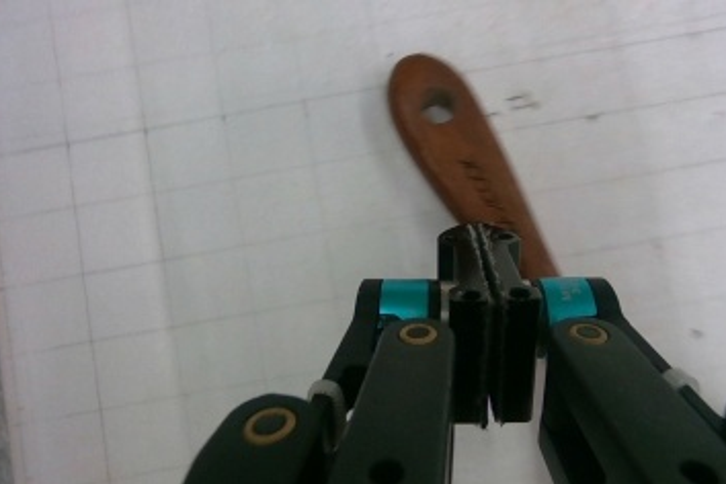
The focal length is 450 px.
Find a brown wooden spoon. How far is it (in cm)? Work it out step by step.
Position in the image: (439, 117)
Opposite edges: (436, 189), (504, 155)
Size in the image = √((504 − 436)² + (189 − 155)²) = 76 px
Actual size ≈ 2.0 cm
Depth = focal length × actual size / size in the image = 450 × 2.0 / 76 = 11.8 cm
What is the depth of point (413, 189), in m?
0.13
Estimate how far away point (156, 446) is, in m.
0.13
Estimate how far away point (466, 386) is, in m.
0.07
